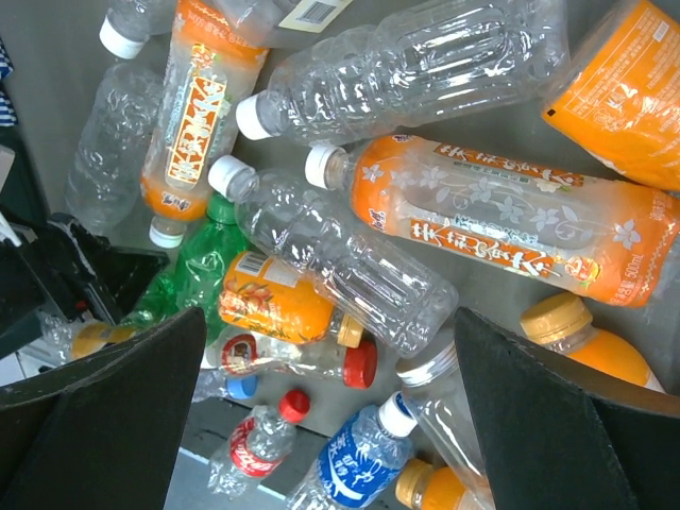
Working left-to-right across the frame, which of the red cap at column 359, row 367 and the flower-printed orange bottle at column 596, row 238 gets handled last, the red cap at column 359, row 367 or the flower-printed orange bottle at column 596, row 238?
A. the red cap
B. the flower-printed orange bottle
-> B
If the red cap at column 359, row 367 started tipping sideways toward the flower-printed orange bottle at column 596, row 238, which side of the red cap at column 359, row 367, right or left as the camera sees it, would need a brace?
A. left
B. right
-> B
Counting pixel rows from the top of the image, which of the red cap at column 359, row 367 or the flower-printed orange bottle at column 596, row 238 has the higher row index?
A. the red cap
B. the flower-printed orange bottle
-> A
